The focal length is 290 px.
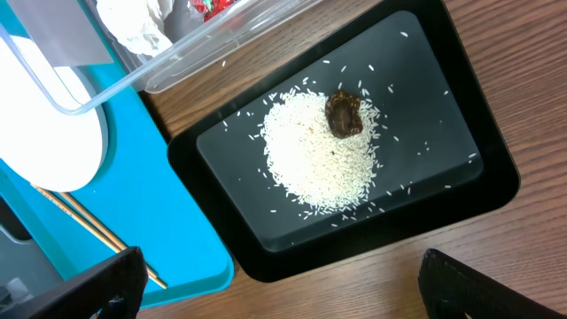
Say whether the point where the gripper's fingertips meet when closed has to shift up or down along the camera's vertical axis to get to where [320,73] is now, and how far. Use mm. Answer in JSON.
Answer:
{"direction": "up", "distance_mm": 113}

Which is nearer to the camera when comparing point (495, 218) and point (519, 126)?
point (519, 126)

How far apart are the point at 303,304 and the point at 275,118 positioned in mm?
245

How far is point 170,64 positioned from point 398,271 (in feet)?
1.074

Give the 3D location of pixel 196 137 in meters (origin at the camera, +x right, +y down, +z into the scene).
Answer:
(-0.092, -0.022, 0.313)

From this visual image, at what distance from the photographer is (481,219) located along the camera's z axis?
10.91 inches

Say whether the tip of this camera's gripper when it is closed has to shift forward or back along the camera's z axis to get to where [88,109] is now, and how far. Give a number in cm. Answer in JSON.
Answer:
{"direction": "forward", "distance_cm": 12.5}

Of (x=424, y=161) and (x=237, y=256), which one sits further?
(x=237, y=256)

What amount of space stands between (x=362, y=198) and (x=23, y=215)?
0.488 m

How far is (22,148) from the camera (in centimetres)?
37.4

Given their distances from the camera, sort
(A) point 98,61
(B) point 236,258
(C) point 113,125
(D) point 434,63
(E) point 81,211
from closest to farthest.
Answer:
(D) point 434,63 < (A) point 98,61 < (B) point 236,258 < (C) point 113,125 < (E) point 81,211

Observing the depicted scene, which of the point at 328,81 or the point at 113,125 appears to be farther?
the point at 113,125

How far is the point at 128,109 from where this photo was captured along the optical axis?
1.079 feet

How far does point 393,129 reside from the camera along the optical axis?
10.42 inches

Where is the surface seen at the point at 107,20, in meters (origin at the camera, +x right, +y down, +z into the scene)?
(-0.151, -0.120, 0.248)

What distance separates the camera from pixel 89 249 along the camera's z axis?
43.0 cm

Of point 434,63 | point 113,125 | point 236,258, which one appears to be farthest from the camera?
point 113,125

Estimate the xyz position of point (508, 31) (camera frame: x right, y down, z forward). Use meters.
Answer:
(0.177, -0.099, 0.222)

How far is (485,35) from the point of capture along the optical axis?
226 mm

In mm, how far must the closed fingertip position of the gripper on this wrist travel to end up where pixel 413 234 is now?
206

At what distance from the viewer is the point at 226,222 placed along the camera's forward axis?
1.053 ft

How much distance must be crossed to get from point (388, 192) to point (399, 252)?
74mm

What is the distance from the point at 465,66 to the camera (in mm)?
204

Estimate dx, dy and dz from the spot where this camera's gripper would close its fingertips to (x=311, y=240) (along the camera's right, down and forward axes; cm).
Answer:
(3.5, 5.9, 23.3)

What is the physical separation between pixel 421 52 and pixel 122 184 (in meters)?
0.368

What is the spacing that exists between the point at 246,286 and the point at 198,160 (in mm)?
185

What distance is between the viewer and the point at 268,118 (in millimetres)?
289
